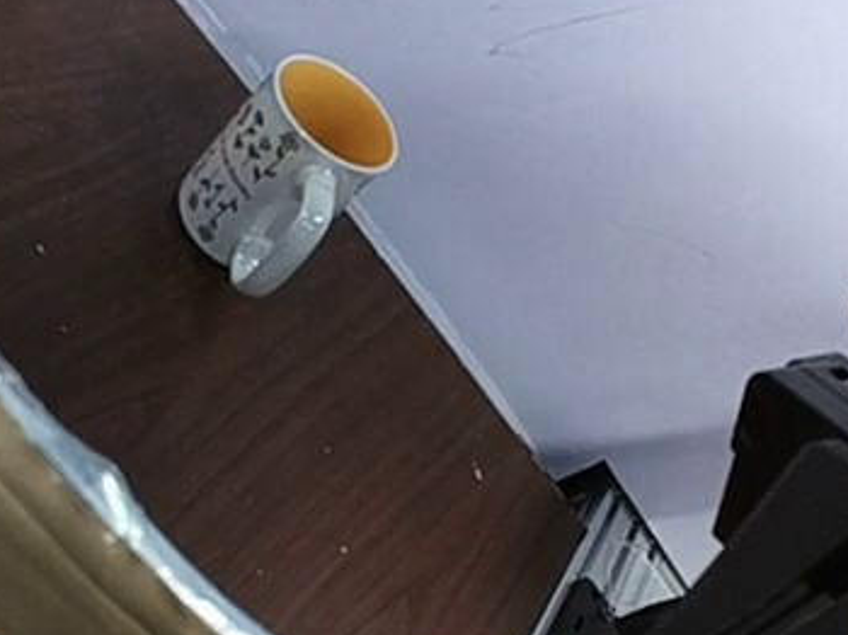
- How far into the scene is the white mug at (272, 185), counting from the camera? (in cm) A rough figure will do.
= 44
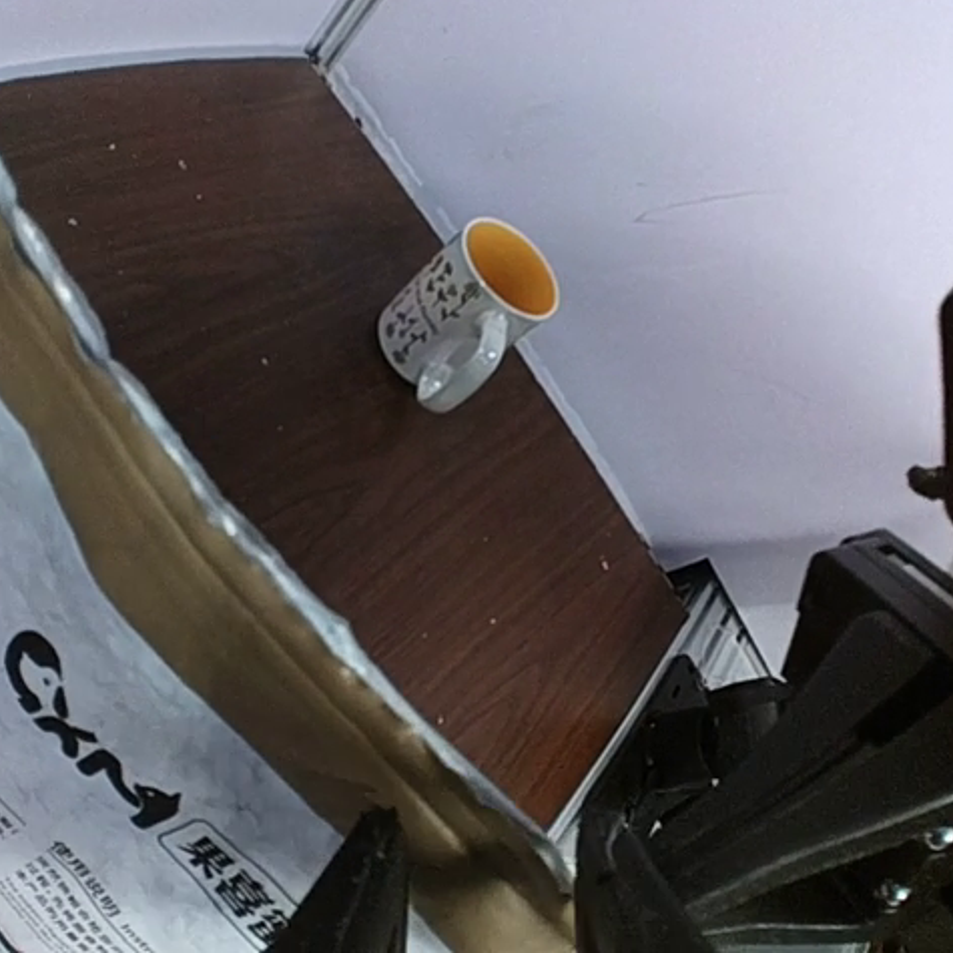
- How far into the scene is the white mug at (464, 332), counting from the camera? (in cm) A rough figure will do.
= 46
